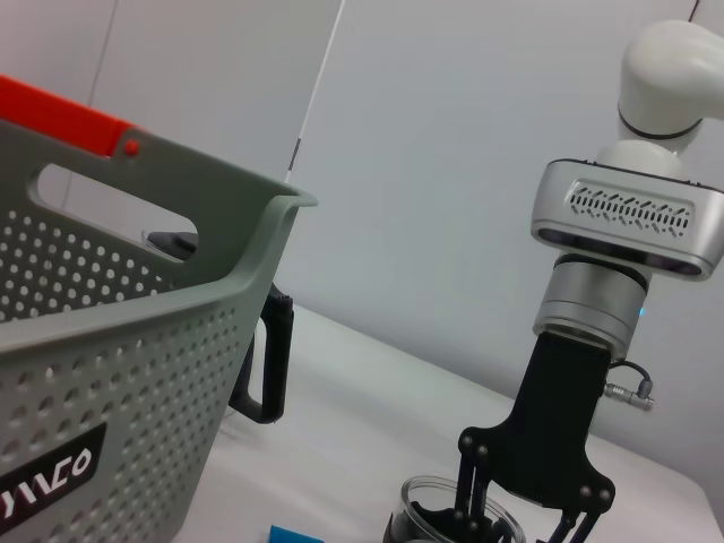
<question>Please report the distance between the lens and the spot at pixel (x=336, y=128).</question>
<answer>90.6 cm</answer>
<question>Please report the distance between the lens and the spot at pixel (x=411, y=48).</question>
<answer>86.5 cm</answer>
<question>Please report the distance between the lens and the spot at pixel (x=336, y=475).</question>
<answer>49.9 cm</answer>
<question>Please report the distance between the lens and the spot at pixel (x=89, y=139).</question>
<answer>39.9 cm</answer>
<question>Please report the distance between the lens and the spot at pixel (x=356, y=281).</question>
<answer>92.4 cm</answer>
